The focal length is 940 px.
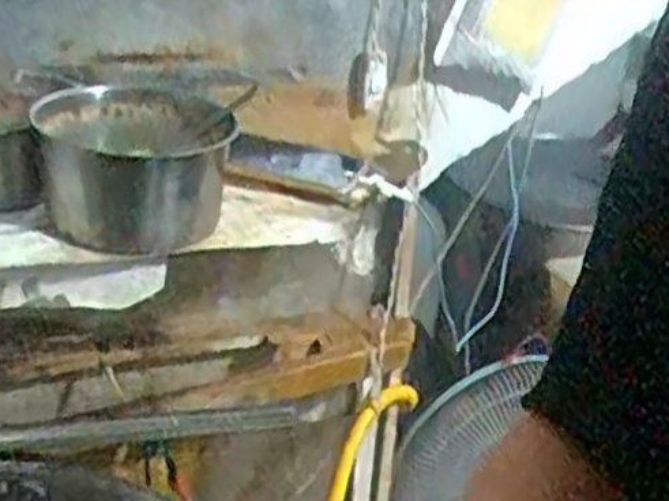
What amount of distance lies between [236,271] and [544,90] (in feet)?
1.17

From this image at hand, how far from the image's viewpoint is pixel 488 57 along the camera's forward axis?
0.89 m

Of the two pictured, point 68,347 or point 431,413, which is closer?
point 68,347

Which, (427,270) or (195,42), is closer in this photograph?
(195,42)

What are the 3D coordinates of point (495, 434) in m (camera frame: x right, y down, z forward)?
(0.208, 0.239, 1.230)

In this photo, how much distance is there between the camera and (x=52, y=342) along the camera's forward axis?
911 millimetres

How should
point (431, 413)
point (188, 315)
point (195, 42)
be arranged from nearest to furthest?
point (195, 42)
point (188, 315)
point (431, 413)

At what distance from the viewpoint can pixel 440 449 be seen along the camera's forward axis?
1.20m

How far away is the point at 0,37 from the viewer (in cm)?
65.9

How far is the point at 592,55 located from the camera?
0.95m

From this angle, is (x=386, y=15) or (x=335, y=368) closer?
(x=386, y=15)

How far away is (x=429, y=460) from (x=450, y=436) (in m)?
0.04

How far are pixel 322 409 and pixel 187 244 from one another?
374 millimetres

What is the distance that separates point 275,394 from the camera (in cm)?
92.4

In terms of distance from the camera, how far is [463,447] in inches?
47.59

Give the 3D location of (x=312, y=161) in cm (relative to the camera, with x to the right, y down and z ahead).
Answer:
(-2.1, -8.5, 90.4)

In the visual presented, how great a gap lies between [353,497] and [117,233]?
43.8cm

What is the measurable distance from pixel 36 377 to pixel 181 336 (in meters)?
0.15

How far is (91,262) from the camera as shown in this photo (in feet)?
2.42

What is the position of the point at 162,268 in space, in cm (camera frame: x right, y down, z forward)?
(-13.5, 1.4, 73.6)

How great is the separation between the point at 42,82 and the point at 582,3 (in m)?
0.51

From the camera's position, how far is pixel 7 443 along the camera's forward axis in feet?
2.60

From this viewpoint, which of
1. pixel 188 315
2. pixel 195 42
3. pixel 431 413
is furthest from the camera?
pixel 431 413
